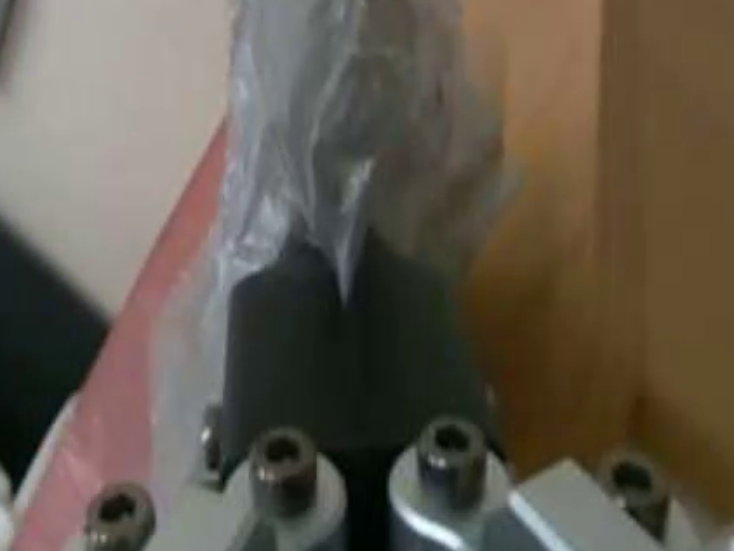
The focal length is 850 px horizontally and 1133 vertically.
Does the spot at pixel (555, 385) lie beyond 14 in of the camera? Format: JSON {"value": false}
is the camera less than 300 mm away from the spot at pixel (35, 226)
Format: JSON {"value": false}
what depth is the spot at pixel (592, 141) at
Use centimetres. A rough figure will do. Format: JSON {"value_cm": 20}
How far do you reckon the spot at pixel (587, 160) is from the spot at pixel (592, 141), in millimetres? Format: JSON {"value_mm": 5}
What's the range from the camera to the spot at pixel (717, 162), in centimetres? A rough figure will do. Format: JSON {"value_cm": 22}
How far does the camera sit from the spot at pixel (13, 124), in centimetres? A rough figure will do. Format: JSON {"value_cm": 62}
